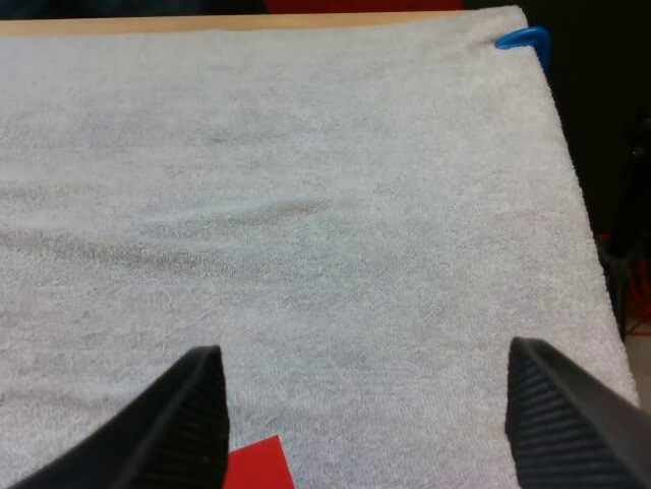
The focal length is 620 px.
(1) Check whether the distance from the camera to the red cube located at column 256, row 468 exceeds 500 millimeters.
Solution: Nope.
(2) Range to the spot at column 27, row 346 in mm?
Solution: 383
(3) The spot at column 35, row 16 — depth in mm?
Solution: 698
